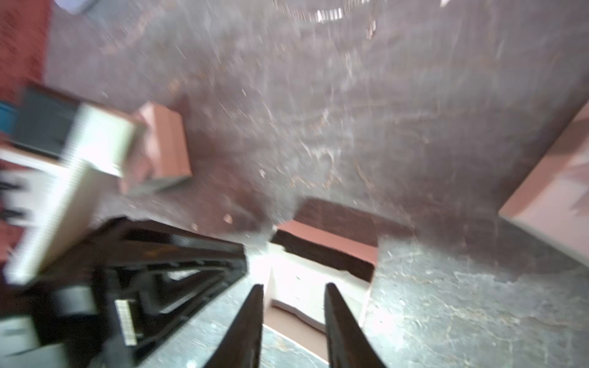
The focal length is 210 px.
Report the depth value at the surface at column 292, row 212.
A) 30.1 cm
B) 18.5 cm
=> B
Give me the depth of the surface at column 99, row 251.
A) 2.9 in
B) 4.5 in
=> B
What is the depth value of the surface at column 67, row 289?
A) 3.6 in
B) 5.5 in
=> A
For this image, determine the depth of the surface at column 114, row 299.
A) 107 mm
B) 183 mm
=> A
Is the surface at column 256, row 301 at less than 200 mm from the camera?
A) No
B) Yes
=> B
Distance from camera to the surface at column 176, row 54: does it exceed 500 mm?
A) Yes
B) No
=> B
